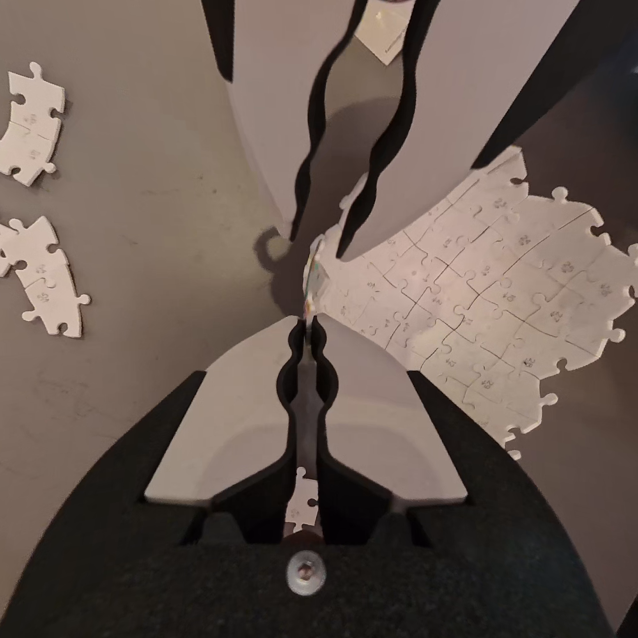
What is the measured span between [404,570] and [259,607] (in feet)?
0.070

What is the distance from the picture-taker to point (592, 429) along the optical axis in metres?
0.222

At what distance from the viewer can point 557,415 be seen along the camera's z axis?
22.0 centimetres

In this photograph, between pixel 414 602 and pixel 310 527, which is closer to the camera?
pixel 414 602

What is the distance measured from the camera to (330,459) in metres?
0.068

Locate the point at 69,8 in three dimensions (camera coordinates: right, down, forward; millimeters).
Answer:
(-143, -175, 200)

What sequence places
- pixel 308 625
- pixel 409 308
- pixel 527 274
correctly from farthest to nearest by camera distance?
pixel 409 308 → pixel 527 274 → pixel 308 625

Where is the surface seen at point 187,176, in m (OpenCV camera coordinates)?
(-0.078, -0.083, 0.201)

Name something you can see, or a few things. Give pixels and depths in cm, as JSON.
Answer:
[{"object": "partly built puzzle ball", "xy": [493, 290], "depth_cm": 17.8}, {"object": "grey table", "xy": [156, 213], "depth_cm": 19.7}, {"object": "white card", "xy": [384, 34], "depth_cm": 22.5}]

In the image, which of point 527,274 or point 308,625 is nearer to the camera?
point 308,625

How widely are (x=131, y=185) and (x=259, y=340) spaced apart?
5.97 inches

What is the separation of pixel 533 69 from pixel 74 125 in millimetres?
227

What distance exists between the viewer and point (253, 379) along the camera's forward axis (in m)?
0.090

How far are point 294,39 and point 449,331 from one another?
15.1cm

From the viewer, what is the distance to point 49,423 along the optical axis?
17.8cm

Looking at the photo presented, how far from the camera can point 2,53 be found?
193mm

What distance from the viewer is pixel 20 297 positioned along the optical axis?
0.183 meters

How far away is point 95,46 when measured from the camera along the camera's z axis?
201mm
